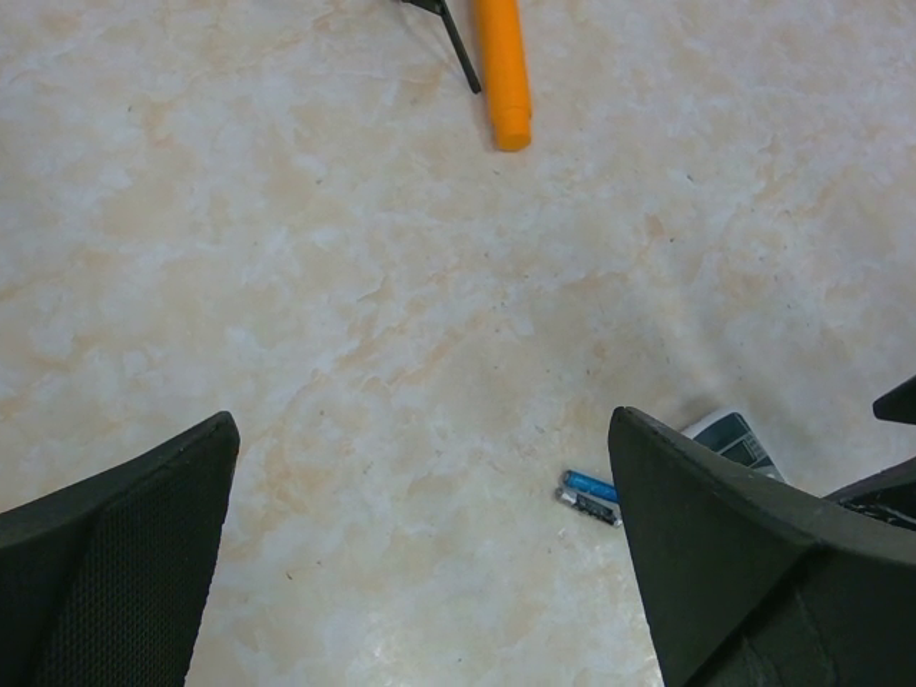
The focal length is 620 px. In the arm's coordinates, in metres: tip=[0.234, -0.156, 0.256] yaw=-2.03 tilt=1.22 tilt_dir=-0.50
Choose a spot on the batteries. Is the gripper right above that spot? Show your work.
Batteries: at (593, 490)
Going straight down, the gripper lands at: (373, 512)
Gap right in the image ~ 0.136 m
Gap up in the image ~ 0.015 m
Image right, in the arm's axes = (cos(yaw), sin(yaw)) = (cos(-2.03), sin(-2.03)) = (-0.443, -0.896)
Image up, in the arm's axes = (-sin(yaw), cos(yaw)) = (0.896, -0.443)
Move = gap right * image right + gap up * image up = 0.136 * (-0.443, -0.896) + 0.015 * (0.896, -0.443) = (-0.047, -0.129) m
Target = tip + move = (0.234, -0.156) + (-0.047, -0.129) = (0.187, -0.285) m
Length of the move = sqrt((-0.047)**2 + (-0.129)**2) = 0.137 m
Lined up (within 0.02 m)? 0.137 >= 0.02, so no
